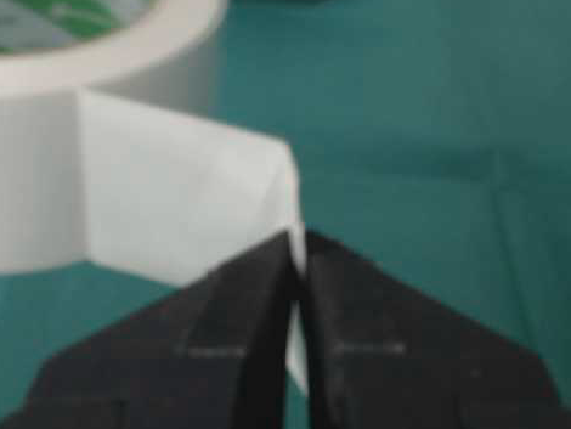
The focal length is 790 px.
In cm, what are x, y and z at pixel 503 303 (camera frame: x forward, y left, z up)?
(35.4, -9.8, -4.0)

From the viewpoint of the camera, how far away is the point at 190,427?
69 millimetres

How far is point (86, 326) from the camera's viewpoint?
344 millimetres

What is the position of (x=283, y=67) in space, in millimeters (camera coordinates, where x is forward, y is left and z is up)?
(488, 1, 90)

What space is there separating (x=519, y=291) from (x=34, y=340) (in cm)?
21.7

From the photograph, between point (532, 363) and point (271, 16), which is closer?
point (532, 363)

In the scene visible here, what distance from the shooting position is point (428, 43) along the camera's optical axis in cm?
51.2

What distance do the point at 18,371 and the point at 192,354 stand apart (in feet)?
0.894

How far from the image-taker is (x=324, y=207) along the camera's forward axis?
1.317ft

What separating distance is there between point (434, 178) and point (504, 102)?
0.288ft

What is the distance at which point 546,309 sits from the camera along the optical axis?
13.88 inches

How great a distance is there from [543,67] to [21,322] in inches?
13.62

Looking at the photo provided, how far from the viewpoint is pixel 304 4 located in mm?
542

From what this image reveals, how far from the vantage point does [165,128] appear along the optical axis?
164 mm

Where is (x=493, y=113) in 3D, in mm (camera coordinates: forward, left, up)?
(459, -121, 59)

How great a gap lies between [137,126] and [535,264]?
0.846 feet

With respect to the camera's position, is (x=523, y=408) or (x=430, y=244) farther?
(x=430, y=244)

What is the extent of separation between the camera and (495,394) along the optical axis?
7.6 centimetres

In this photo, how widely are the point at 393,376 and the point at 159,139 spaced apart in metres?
0.101

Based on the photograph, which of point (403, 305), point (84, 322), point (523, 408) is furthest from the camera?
point (84, 322)

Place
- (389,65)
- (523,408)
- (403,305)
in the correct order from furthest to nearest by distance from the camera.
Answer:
(389,65)
(403,305)
(523,408)

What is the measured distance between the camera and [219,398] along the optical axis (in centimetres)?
7.3
